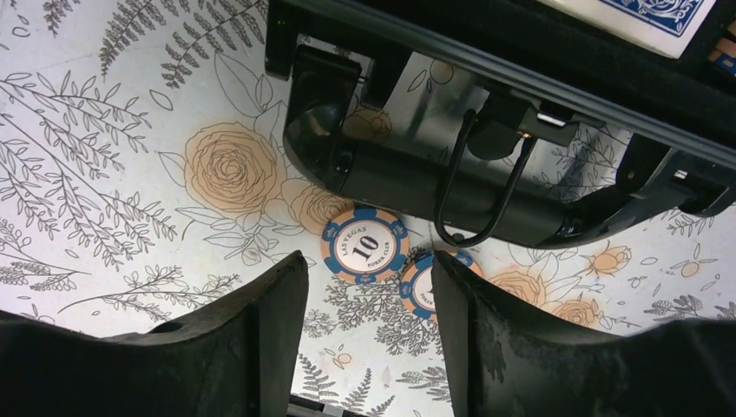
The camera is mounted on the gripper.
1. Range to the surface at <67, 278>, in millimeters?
It's 168 mm away.
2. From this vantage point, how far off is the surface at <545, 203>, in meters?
Roughly 0.147 m.
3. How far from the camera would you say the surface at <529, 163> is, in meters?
It's about 0.160 m away.
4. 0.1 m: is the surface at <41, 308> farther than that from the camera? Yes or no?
Yes
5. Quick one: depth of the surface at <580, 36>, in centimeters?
10.0 cm.
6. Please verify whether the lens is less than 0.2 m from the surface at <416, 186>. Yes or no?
Yes
